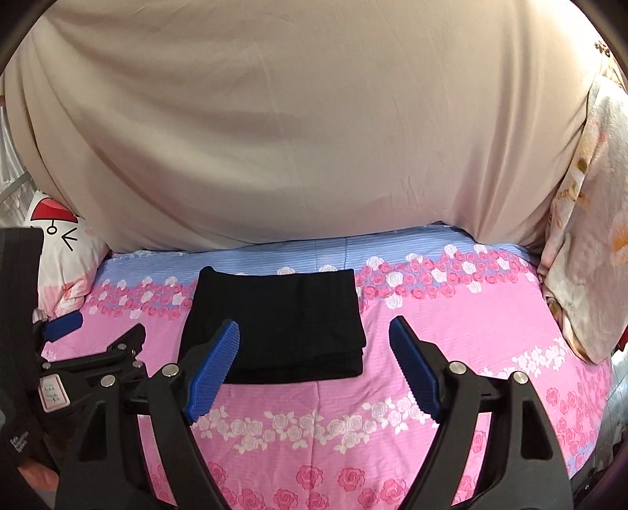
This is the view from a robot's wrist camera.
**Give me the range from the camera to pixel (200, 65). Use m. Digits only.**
0.201

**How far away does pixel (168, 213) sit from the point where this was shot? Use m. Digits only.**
0.449

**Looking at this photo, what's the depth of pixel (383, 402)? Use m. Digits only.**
0.277

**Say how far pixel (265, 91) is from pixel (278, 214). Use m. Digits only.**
0.210

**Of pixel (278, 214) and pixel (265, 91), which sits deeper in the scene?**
pixel (278, 214)

